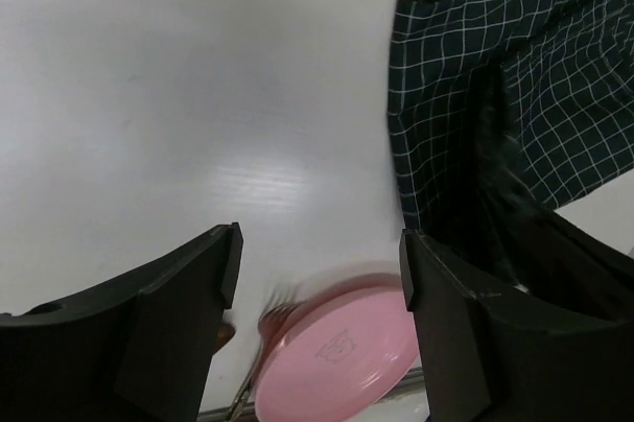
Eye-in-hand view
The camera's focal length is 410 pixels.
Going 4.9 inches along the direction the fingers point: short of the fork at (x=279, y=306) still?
no
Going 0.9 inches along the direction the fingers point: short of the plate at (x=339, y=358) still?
yes
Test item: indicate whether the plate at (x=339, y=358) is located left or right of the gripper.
right
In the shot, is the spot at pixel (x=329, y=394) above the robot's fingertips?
no
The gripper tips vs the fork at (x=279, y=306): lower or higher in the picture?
higher
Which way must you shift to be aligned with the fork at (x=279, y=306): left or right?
left
